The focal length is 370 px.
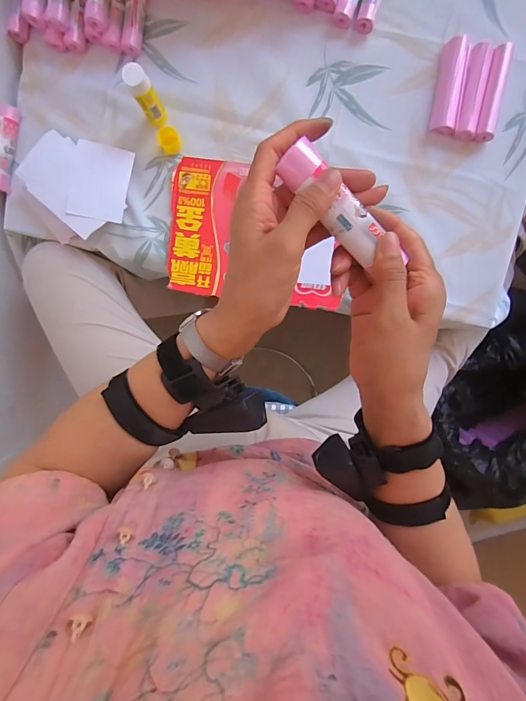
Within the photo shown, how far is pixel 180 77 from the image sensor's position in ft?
1.824

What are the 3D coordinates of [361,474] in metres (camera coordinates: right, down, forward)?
(0.081, 0.102, 0.307)

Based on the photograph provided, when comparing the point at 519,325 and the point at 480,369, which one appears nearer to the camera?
the point at 480,369

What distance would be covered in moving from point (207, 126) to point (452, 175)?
0.379 metres

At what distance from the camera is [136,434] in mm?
305

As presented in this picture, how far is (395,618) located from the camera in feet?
0.732

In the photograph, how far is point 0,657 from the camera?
159 mm

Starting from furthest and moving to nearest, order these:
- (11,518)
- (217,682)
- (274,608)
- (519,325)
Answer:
1. (519,325)
2. (11,518)
3. (274,608)
4. (217,682)

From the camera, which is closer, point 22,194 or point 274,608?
point 274,608

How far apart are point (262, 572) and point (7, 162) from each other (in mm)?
659

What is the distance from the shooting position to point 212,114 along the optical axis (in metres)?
0.566

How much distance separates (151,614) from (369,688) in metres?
0.109

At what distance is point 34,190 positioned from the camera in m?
0.540

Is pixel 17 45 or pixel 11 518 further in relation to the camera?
pixel 17 45

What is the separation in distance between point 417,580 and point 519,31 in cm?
73.5

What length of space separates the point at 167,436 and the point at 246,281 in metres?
0.155

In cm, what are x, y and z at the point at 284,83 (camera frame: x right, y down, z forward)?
(3.2, -39.6, 55.3)

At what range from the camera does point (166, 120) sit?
0.560m

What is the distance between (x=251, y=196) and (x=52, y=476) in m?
0.263

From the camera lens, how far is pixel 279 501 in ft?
0.924

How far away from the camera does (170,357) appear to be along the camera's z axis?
0.287 meters

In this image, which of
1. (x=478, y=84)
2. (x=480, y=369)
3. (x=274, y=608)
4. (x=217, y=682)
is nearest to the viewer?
(x=217, y=682)

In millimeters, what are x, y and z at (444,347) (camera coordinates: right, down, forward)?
(321, -5, 660)
